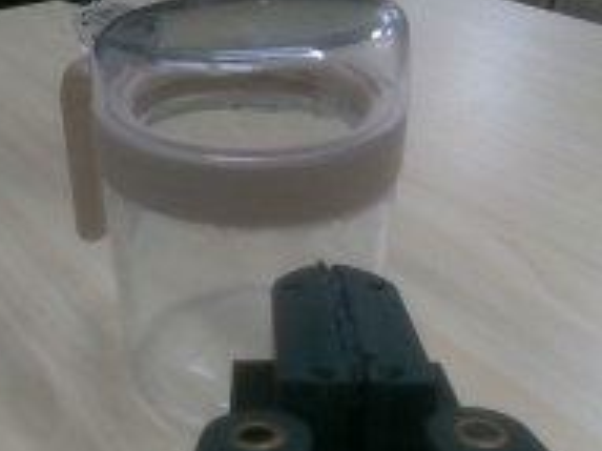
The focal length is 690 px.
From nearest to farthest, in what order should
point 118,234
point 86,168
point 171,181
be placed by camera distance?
point 171,181 → point 118,234 → point 86,168

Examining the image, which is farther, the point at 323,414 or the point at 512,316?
the point at 512,316

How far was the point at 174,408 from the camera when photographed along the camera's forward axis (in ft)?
0.626

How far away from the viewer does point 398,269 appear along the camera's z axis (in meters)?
0.270

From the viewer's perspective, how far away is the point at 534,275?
273 millimetres

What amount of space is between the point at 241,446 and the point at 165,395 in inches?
5.20

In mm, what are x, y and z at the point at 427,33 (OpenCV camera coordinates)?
(93, -142, 525)

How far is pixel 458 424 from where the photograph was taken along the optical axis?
70 mm

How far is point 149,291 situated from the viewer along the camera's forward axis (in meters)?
0.176

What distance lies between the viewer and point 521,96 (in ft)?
1.417

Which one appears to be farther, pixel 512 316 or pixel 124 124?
pixel 512 316

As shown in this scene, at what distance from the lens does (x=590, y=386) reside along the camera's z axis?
223 millimetres

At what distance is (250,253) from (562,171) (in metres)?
0.242

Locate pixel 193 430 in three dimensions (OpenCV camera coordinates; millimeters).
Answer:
(-31, 59, 192)

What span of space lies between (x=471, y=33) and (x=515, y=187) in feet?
0.769

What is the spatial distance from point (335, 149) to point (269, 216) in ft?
0.065

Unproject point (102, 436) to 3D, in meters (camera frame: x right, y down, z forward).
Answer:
(-0.058, 0.061, 0.191)

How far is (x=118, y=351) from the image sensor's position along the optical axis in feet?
0.727

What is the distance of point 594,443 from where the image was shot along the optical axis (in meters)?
0.202

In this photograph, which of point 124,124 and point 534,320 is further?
point 534,320

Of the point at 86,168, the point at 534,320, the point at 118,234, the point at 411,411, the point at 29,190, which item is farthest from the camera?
the point at 29,190

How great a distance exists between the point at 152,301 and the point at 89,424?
0.049m

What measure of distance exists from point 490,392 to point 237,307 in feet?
0.318
